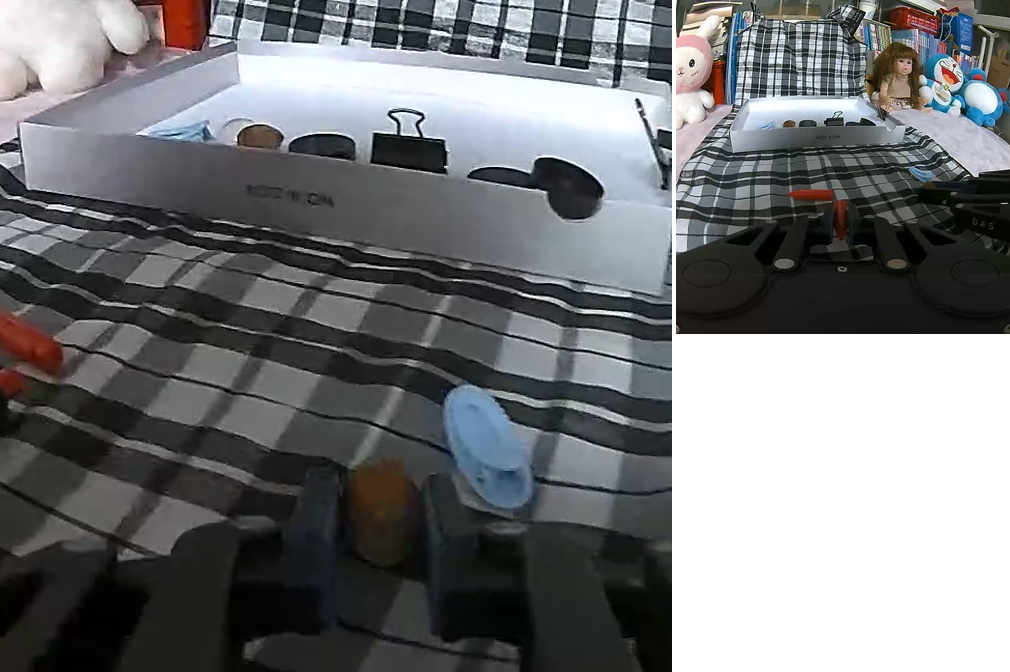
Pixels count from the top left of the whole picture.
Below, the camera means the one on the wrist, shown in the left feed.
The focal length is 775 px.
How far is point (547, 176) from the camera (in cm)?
34.0
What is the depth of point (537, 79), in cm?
47.5
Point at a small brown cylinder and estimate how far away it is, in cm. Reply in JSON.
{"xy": [380, 509], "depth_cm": 13.3}
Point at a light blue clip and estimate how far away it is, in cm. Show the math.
Pixel: (484, 447)
Endpoints: (455, 463), (518, 433)
Size in the image = √((518 − 455)² + (463 − 433)²) = 70 px
Actual size ≈ 1.8 cm
Distance = focal length × actual size ÷ size in the image = 775 × 1.8 ÷ 70 = 19.9 cm
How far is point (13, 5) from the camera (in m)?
0.546
